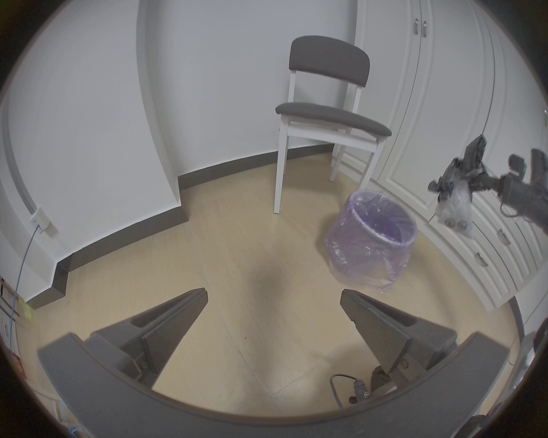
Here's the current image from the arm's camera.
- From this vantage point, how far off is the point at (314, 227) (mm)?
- It's about 630mm away.
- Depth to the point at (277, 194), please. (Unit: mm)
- That's 594mm.
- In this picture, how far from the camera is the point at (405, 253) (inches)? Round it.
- That's 12in.
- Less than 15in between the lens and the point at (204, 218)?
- nope
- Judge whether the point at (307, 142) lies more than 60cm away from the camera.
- yep
